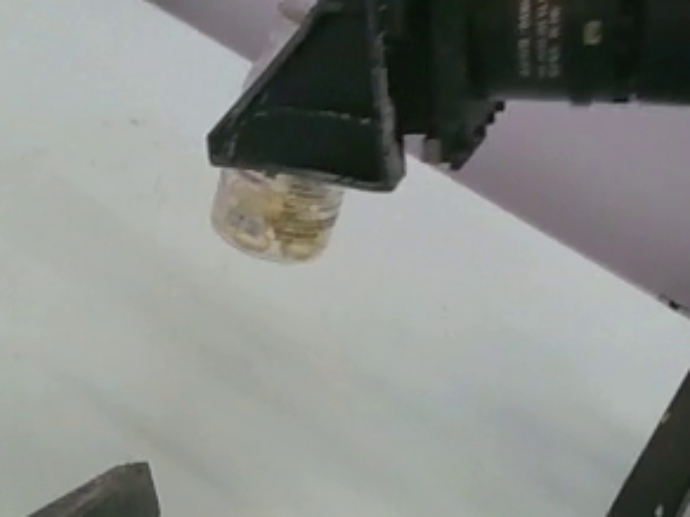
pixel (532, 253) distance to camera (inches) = 30
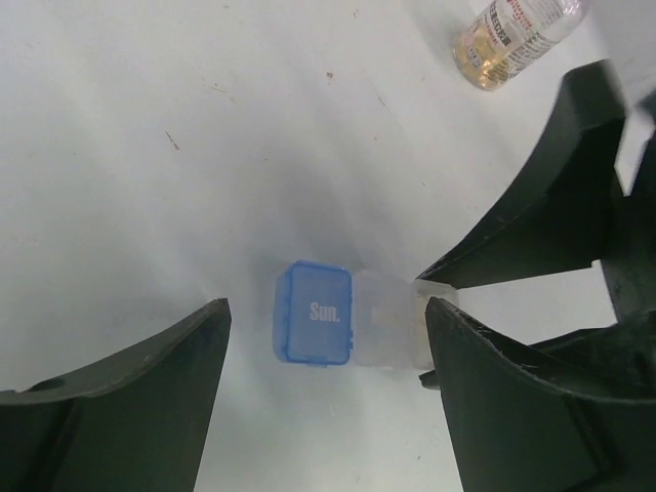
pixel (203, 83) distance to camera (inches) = 8
